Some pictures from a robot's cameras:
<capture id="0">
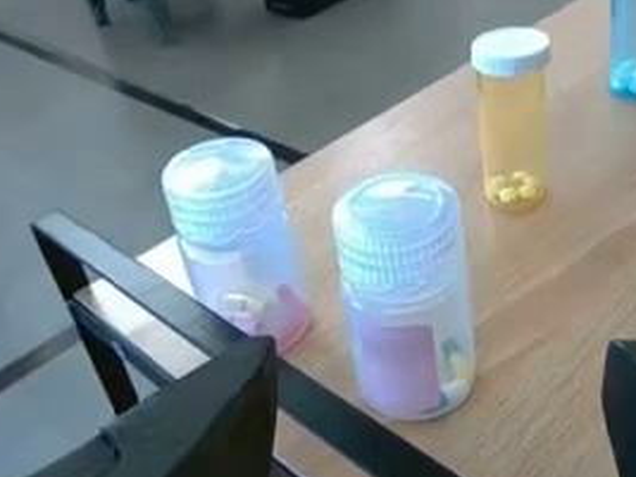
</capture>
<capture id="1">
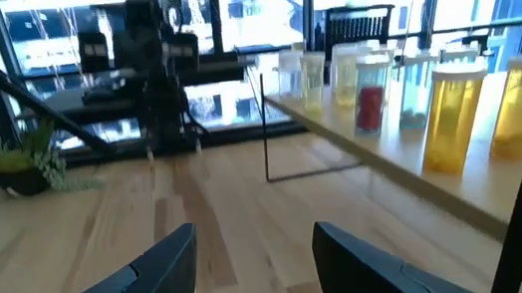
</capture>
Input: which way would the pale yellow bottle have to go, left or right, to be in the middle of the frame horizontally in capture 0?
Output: left
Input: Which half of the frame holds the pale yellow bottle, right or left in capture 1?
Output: right
